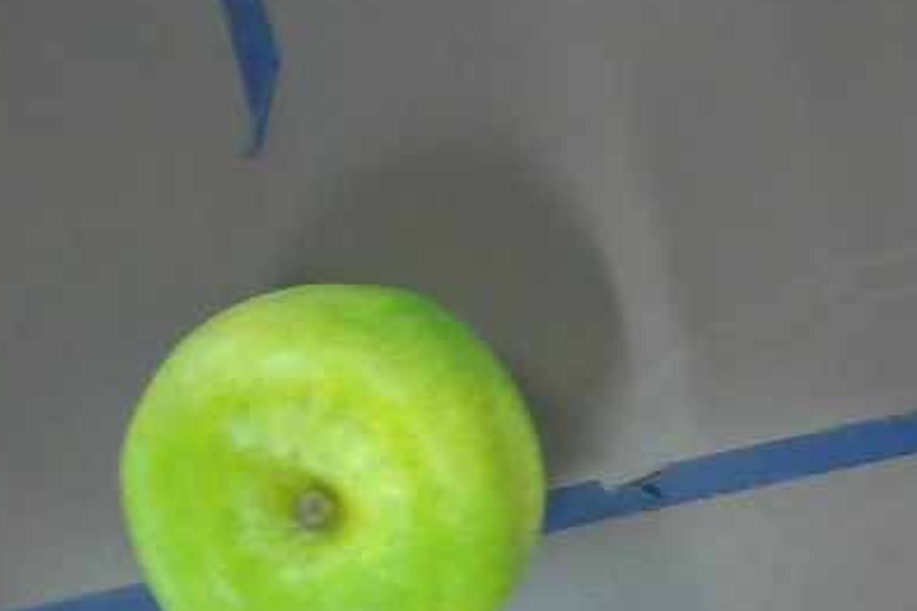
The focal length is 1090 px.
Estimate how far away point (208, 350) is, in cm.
20.9
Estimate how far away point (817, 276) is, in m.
0.248
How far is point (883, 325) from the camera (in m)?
0.248
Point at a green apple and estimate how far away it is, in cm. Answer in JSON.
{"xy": [332, 462], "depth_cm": 20.3}
